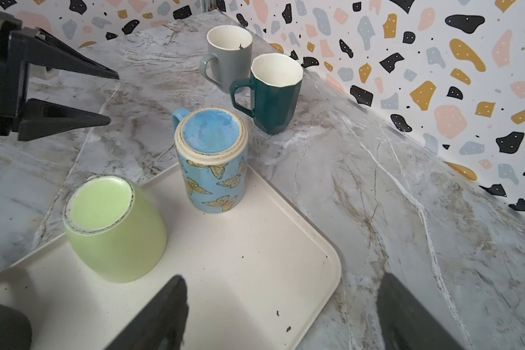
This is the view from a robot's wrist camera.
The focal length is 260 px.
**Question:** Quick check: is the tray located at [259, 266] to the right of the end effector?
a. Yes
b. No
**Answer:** b.

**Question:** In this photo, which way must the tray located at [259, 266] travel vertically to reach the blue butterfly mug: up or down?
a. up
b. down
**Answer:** a.

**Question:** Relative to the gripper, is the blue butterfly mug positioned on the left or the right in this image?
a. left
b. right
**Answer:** a.

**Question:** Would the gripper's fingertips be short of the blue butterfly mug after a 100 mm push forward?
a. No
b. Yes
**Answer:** b.

